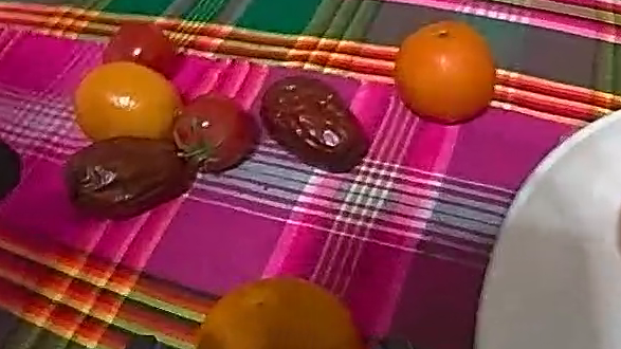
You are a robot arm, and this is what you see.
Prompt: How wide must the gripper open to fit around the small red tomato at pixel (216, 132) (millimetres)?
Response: 26 millimetres

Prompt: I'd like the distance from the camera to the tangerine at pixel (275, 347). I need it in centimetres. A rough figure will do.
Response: 15 centimetres

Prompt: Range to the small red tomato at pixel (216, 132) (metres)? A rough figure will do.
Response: 0.21 metres

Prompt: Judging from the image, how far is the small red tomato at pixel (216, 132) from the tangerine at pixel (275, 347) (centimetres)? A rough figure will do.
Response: 9 centimetres

